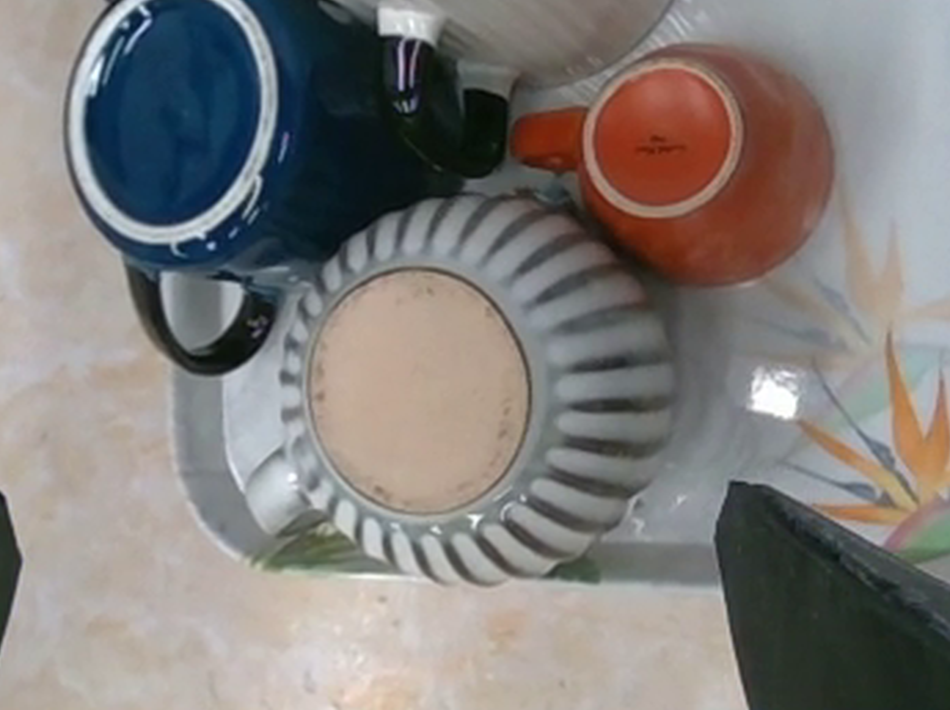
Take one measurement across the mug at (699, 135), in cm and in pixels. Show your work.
True size ≈ 5.6 cm
Opposite edges: (611, 238), (764, 61)
Size in the image = √((764 − 611)² + (238 − 61)²) = 234 px
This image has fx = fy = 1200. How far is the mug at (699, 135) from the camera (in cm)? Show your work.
Distance = focal length × true size / size in the image = 1200 × 5.6 / 234 = 28.7 cm
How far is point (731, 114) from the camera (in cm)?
27.5
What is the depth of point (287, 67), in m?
0.295
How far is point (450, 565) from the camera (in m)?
0.292
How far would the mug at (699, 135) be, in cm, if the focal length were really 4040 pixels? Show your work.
Distance = focal length × true size / size in the image = 4040 × 5.6 / 234 = 96.7 cm
